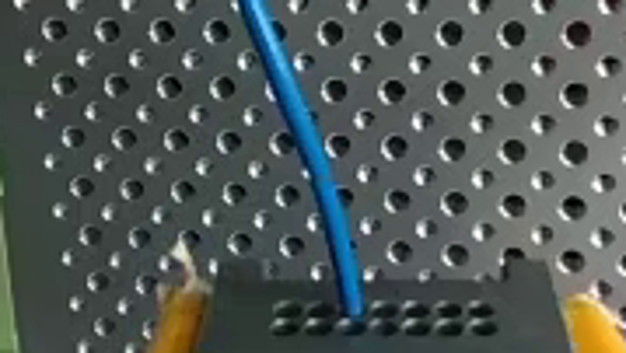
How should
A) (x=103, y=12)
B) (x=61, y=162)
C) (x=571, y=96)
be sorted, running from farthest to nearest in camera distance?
(x=61, y=162), (x=103, y=12), (x=571, y=96)

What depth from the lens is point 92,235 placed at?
406 millimetres

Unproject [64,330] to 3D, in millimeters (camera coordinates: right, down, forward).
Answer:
(-99, 62, 428)

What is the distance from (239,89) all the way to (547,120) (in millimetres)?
106

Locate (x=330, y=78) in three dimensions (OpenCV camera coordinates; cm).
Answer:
(0.6, -3.3, 35.6)

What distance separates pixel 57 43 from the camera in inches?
14.86

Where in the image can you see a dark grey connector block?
(382, 344)

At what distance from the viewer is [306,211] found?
378 mm

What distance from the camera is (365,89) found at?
1.162ft

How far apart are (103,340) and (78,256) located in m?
0.04

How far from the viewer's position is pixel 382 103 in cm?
35.4

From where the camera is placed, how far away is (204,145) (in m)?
0.38

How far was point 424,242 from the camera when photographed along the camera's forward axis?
370 millimetres

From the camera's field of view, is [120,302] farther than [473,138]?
Yes

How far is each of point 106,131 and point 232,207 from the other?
0.05 metres

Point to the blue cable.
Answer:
[257, 19]

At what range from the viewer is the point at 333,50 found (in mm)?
351

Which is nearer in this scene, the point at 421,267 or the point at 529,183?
the point at 529,183

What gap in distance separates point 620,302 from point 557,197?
0.146 ft
